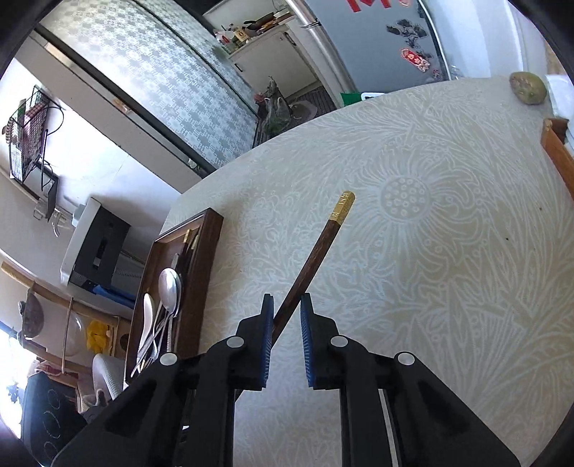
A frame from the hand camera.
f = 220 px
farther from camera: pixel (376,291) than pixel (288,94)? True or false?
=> false
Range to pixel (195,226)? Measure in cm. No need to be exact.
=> 31 cm
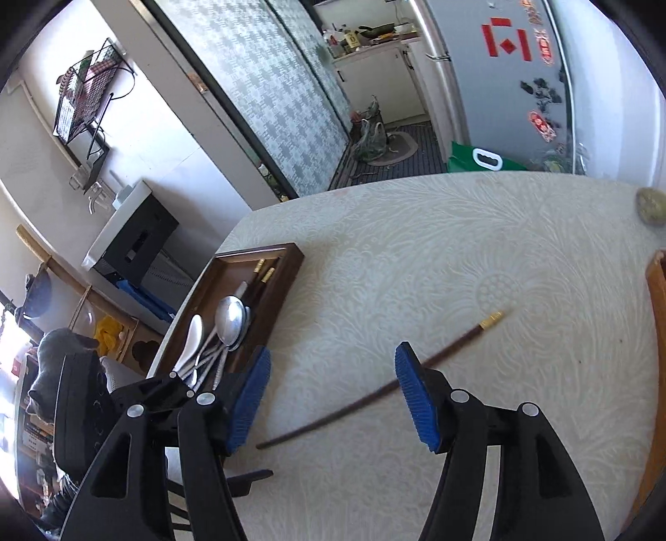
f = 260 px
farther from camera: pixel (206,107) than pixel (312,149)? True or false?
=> false
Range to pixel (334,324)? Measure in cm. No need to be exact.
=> 25 cm
